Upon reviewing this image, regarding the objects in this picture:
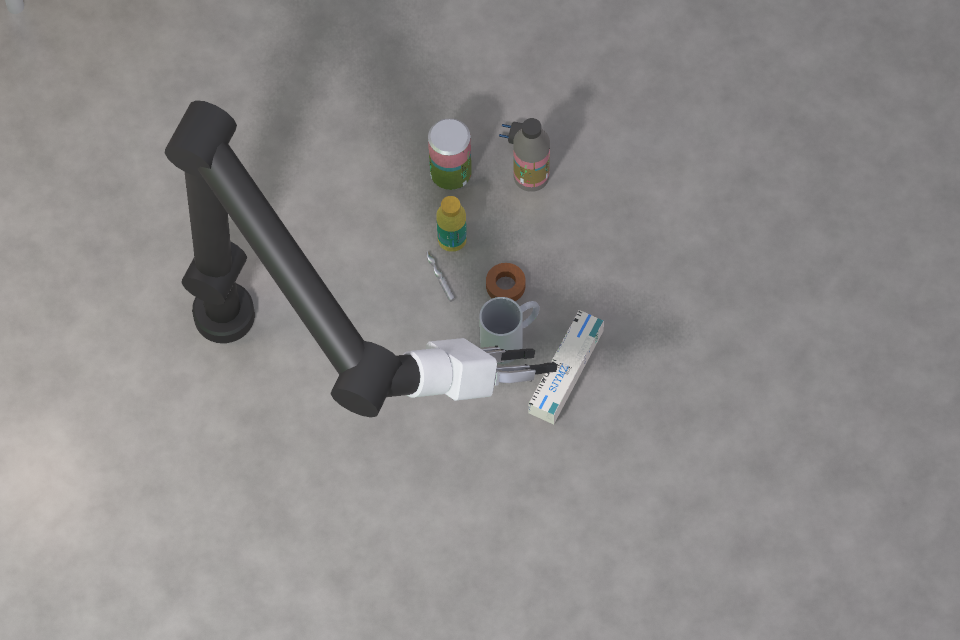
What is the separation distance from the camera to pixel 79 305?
14.486 feet

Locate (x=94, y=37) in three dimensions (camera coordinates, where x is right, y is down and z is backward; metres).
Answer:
(-0.631, -0.462, -4.626)

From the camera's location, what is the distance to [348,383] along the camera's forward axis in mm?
3822

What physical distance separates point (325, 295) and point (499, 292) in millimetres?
598

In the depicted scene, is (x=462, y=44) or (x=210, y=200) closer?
(x=210, y=200)

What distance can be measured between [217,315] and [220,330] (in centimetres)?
3.0

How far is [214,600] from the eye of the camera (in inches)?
165.41

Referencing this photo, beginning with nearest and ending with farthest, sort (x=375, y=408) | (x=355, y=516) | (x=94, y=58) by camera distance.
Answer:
1. (x=375, y=408)
2. (x=355, y=516)
3. (x=94, y=58)

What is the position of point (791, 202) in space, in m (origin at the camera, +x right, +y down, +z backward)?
(0.493, -0.186, -4.477)

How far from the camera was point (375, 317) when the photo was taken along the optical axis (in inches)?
173.20

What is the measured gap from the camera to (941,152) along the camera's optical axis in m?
4.51

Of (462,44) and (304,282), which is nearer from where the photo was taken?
(304,282)

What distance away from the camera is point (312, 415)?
4329 millimetres

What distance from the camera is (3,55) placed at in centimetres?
461.3

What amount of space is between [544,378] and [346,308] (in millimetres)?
339

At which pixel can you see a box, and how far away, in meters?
[568,367], 4.316 meters

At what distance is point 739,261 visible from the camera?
14.544 feet

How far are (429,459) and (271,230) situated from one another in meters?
0.60

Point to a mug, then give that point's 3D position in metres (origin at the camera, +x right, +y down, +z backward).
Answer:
(504, 323), at (0.038, 0.005, -4.375)
